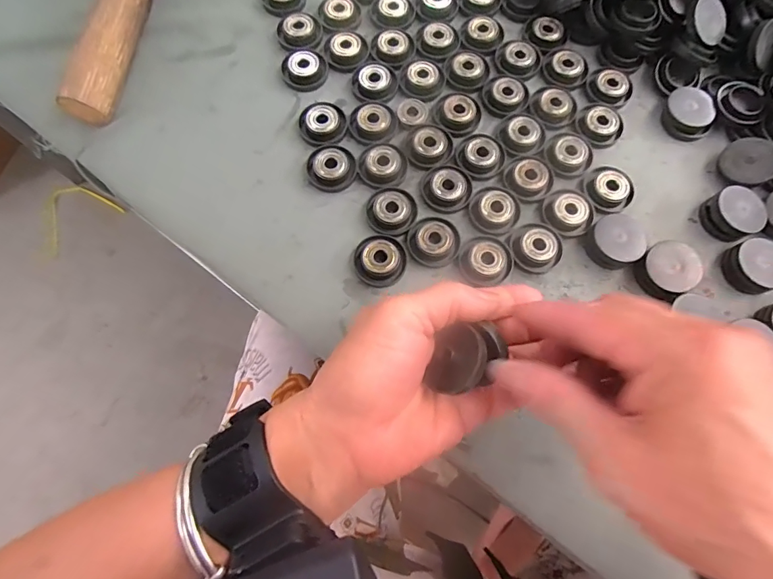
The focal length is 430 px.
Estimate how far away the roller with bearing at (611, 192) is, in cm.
28.2
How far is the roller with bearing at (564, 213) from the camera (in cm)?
27.9
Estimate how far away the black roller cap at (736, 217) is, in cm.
27.9
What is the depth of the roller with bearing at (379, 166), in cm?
28.6
